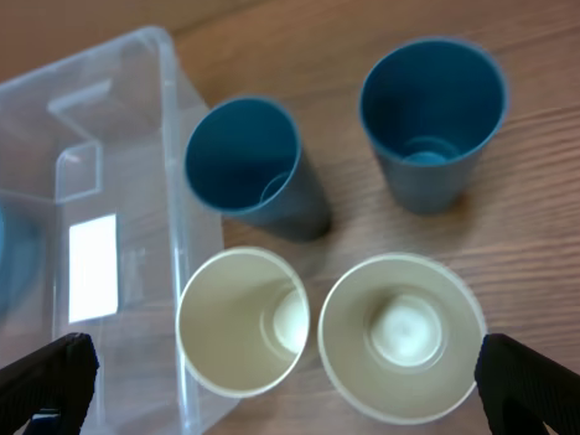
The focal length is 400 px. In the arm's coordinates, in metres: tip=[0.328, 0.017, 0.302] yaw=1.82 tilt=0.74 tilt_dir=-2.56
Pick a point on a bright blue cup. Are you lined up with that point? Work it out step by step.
Bright blue cup: pixel (434, 104)
Going straight down, the gripper lands at: (373, 329)
Error right in the picture ≈ 0.065 m
Error up in the picture ≈ 0.181 m
Picture right, in the arm's axes = (cos(yaw), sin(yaw)) = (cos(1.82), sin(1.82)) = (-0.247, 0.969)
Picture up, in the arm's axes = (-sin(yaw), cos(yaw)) = (-0.969, -0.247)
Move = error right × picture right + error up × picture up = 0.065 × (-0.247, 0.969) + 0.181 × (-0.969, -0.247) = (-0.191, 0.018) m
New position = tip + move = (0.328, 0.017) + (-0.191, 0.018) = (0.137, 0.035) m
Distance to move = √((-0.191)² + 0.018²) = 0.192 m
Lined up (within 0.02 m)? 0.192 ≥ 0.02, so no
